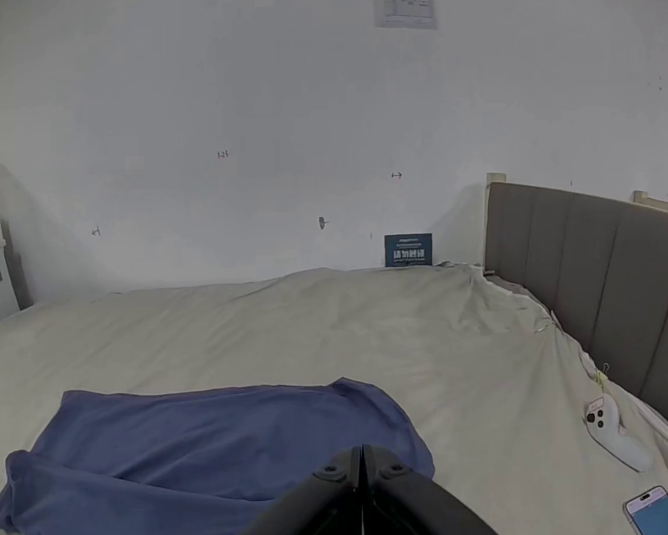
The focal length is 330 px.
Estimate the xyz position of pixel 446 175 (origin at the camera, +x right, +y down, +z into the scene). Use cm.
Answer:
(39.8, -34.0, 111.9)

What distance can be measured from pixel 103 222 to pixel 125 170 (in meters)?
0.243

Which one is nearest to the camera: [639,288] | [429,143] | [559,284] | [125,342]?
[639,288]

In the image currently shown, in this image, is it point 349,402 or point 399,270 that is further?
point 399,270

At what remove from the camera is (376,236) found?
1.190 m

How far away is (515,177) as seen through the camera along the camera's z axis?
110.4 centimetres

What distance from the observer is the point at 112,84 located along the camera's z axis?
1031 mm

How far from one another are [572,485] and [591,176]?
130.9 cm

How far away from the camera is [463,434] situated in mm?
384

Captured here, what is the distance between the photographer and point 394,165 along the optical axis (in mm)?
1118

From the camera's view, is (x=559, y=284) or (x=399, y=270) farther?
(x=399, y=270)

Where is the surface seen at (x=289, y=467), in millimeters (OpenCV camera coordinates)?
(-61, 249, 362)

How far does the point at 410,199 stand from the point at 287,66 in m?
0.650

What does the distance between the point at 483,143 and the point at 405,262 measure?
53.8cm

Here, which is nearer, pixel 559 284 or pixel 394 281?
pixel 559 284

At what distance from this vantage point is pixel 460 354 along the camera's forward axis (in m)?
0.566

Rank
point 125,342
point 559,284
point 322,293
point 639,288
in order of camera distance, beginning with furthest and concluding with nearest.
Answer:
point 322,293 → point 125,342 → point 559,284 → point 639,288

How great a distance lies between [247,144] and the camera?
1.110 metres

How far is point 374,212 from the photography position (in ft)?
3.824

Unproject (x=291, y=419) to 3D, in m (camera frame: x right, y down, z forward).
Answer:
(-0.065, 0.216, 0.438)

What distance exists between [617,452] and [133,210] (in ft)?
5.097

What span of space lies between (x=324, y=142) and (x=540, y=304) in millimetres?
851

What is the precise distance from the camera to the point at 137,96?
41.34 inches
